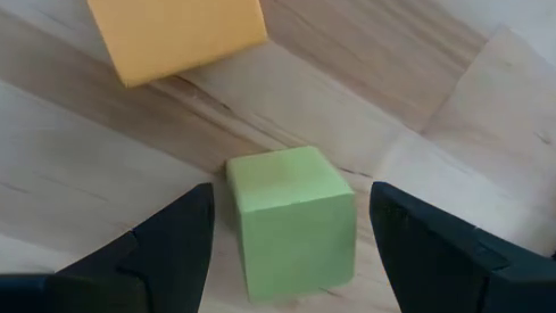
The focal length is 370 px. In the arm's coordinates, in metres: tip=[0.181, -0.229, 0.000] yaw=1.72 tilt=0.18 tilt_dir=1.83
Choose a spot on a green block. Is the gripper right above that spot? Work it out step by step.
Green block: pixel (291, 219)
Going straight down, the gripper lands at: (298, 198)
Gap right in the image ≈ -0.006 m
Gap up in the image ≈ 0.004 m
Image right, in the arm's axes = (cos(yaw), sin(yaw)) = (cos(1.72), sin(1.72)) = (-0.149, 0.989)
Image up, in the arm's axes = (-sin(yaw), cos(yaw)) = (-0.989, -0.149)
Move = gap right × image right + gap up × image up = -0.006 × (-0.149, 0.989) + 0.004 × (-0.989, -0.149) = (-0.003, -0.007) m
Target = tip + move = (0.181, -0.229) + (-0.003, -0.007) = (0.178, -0.236) m
Length of the move = √((-0.003)² + (-0.007)²) = 0.008 m
Lined up (within 0.02 m)? 0.008 < 0.02, so yes
